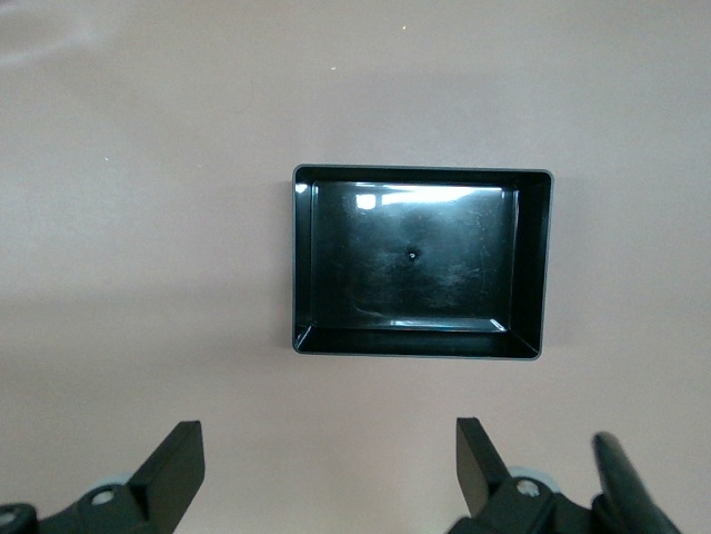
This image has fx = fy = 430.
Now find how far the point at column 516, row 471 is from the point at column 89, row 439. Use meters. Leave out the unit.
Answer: 0.687
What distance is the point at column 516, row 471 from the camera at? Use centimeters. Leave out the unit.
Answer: 66.8
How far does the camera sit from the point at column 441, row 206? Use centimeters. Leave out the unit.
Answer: 62.9
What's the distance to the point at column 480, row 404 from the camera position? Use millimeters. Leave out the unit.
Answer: 663
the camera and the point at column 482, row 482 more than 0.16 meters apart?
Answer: no
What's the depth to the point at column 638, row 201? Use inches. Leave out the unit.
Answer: 24.3
